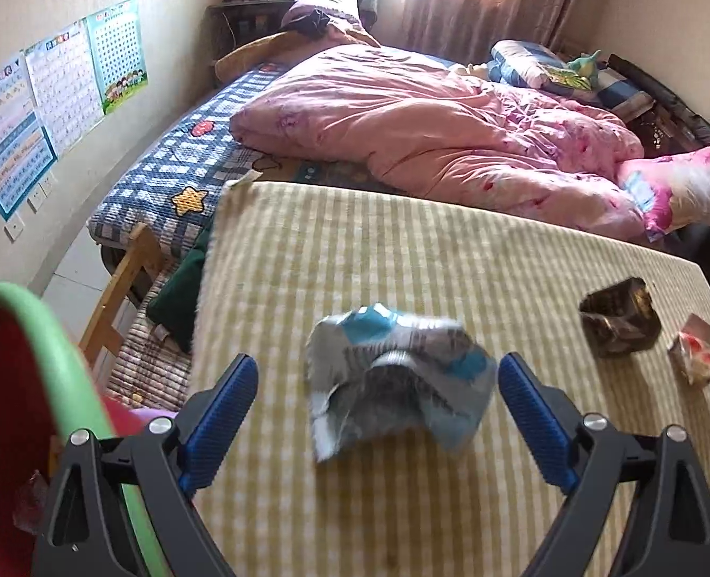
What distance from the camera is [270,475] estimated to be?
4.80 inches

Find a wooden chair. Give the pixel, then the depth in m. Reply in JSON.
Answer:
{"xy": [117, 296], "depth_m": 0.504}

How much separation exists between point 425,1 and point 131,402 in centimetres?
269.7

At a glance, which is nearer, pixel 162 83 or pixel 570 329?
pixel 570 329

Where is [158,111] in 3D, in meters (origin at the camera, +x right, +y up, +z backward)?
(-1.262, 1.069, -1.542)

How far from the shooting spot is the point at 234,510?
0.361 ft

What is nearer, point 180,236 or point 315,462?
point 315,462

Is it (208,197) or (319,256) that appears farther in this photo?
(208,197)

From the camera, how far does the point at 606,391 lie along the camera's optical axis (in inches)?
6.08

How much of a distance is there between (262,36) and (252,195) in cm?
256.9

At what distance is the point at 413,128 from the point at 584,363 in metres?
0.664

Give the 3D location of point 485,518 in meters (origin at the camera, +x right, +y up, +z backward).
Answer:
(0.058, -0.110, -0.116)

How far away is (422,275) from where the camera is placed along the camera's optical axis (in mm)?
191

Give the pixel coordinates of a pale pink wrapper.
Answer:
[696, 353]

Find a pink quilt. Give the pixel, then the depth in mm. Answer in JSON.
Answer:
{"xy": [434, 121], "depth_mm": 692}

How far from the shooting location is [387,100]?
0.720m

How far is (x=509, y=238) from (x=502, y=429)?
0.457 ft

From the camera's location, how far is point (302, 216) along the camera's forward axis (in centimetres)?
20.8

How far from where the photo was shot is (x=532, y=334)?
0.175 m

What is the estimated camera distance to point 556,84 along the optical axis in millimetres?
1041

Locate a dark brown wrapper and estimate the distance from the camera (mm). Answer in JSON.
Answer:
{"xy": [618, 324], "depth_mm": 156}

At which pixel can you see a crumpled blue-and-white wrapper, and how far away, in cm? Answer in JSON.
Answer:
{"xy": [397, 390], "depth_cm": 12.2}
